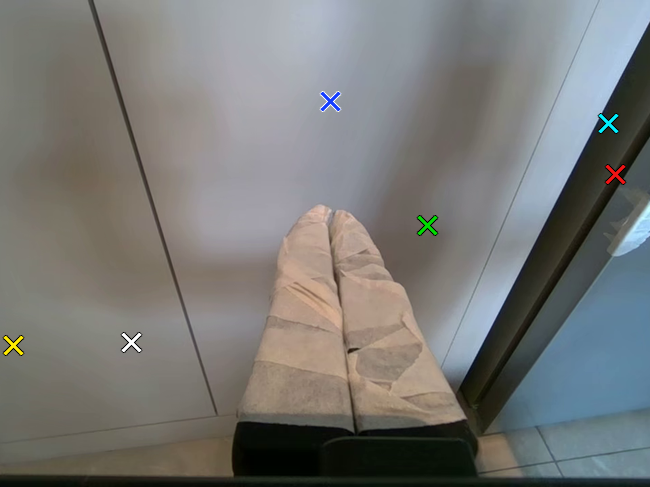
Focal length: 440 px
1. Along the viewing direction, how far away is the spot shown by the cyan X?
56.6 cm
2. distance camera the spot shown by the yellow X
59.1 cm
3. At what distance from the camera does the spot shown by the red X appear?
58.0 cm
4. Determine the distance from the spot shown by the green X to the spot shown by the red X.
23.3 cm
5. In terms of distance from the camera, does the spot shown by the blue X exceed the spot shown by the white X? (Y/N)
N
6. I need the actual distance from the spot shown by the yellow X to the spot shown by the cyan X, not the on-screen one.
83.6 cm
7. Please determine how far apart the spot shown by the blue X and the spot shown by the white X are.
46.2 cm
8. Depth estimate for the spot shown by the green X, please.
60.4 cm
